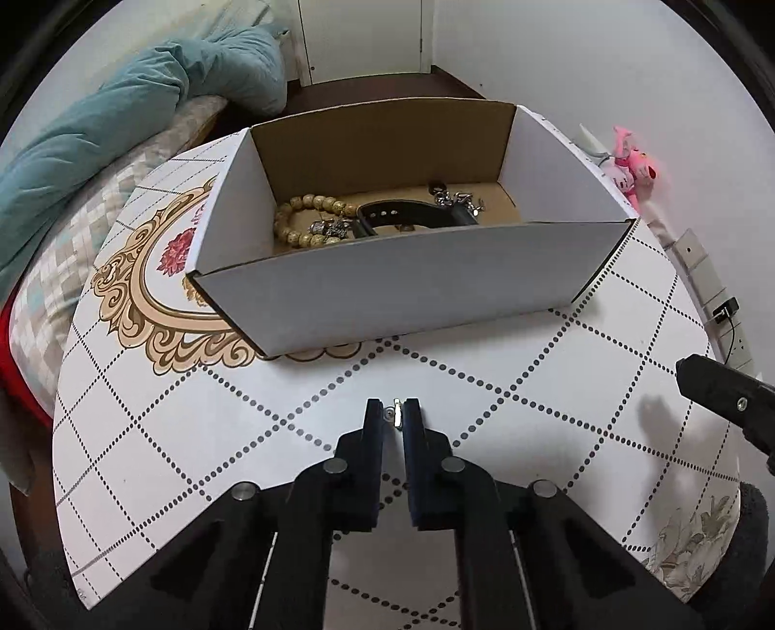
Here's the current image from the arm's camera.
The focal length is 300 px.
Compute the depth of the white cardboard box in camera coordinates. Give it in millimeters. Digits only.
153
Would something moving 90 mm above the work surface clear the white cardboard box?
Yes.
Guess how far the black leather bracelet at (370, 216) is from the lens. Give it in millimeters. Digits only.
158
